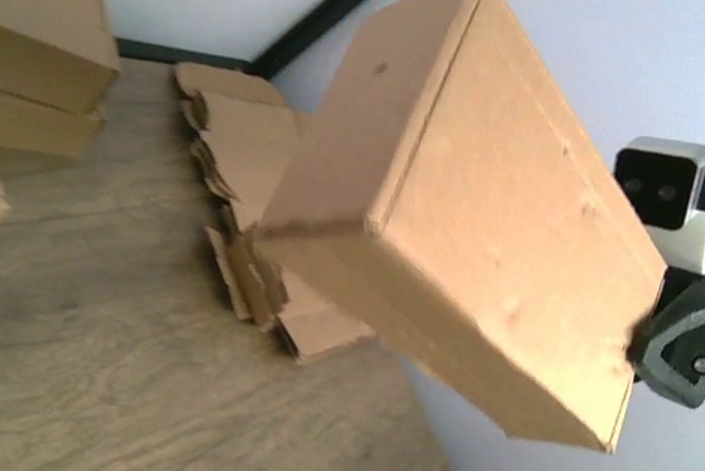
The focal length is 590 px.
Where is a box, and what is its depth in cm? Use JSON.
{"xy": [445, 202], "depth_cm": 16.4}
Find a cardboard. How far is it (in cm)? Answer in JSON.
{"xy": [5, 120], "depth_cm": 44.4}
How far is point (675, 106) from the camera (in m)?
0.643
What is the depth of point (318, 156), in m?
0.181
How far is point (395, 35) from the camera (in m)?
0.186
